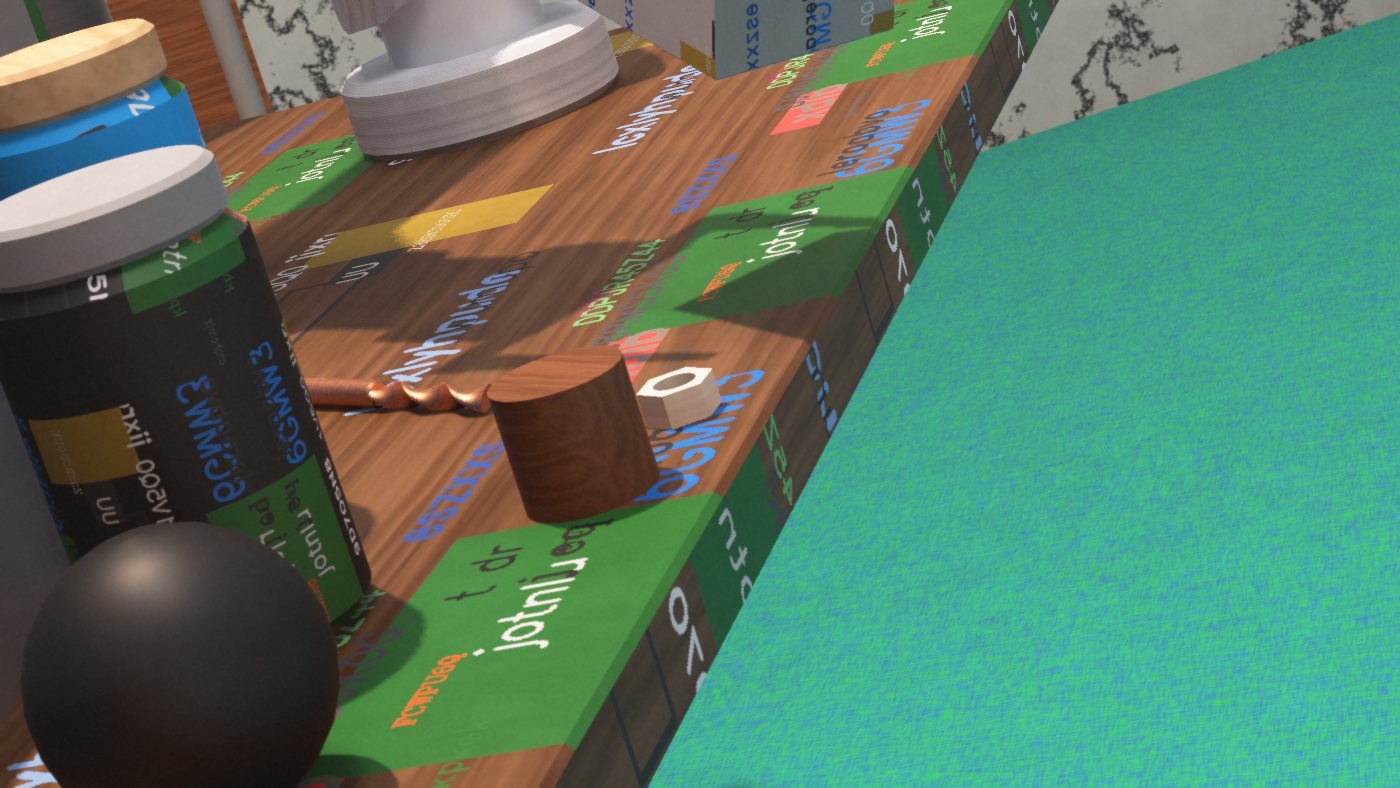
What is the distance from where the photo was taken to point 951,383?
3407 mm

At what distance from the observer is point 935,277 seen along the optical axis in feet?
12.61

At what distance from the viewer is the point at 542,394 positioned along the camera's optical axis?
0.73 m

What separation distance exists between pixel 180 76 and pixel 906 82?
1817 mm

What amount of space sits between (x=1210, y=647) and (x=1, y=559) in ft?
6.21

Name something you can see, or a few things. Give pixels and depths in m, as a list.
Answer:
- cylinder (574, 434): 0.731 m
- nut (679, 398): 0.784 m

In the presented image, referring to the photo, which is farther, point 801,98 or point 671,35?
point 801,98

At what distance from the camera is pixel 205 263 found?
26.52 inches

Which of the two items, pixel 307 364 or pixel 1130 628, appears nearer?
pixel 307 364

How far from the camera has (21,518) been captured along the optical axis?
0.77 m

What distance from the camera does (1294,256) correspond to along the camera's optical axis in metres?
3.49

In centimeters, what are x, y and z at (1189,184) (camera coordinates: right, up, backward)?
(66.7, 28.6, -391.3)

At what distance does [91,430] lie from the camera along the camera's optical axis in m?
0.67

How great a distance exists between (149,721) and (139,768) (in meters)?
0.01

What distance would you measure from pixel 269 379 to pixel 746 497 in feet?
0.43

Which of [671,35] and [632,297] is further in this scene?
[632,297]

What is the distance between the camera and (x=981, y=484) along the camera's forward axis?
306.2 cm

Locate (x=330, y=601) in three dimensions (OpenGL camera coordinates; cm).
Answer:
(-9.0, -5.1, -70.1)
